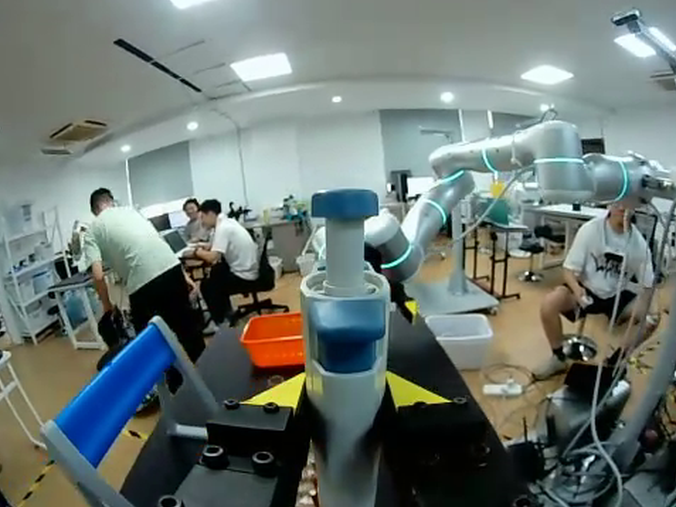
The point at (220, 51) — depth (m)? Reply in plain English.
2.21 metres from the camera.
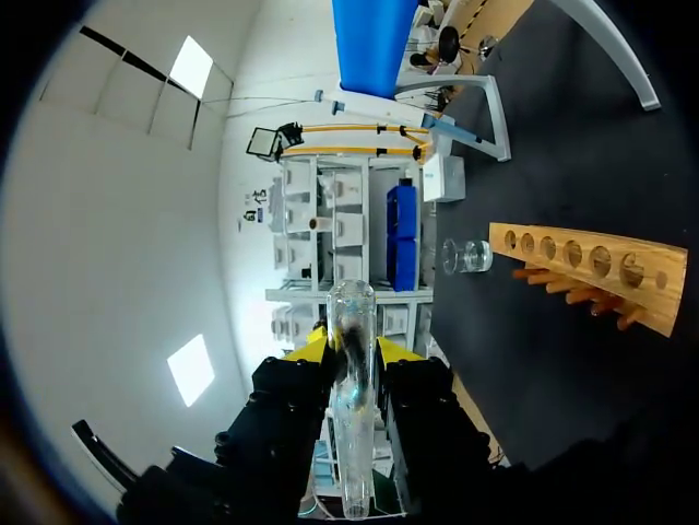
The point at (268, 216) — depth (m)? Reply in plain English.
2.34 metres from the camera.
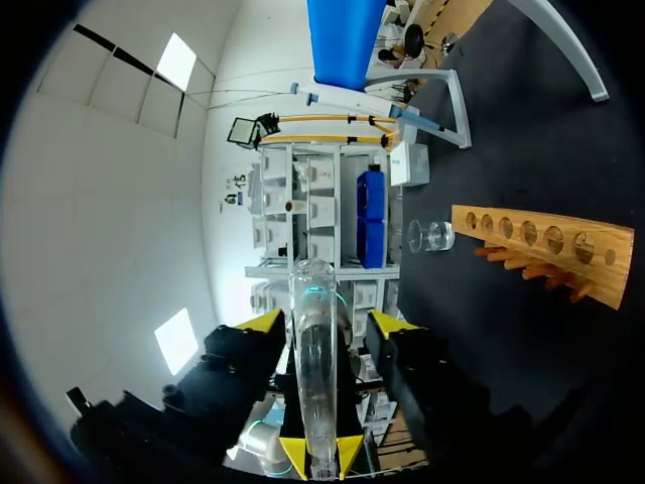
The point at (269, 110) — depth (m)? Reply in plain English.
2.17 metres from the camera.
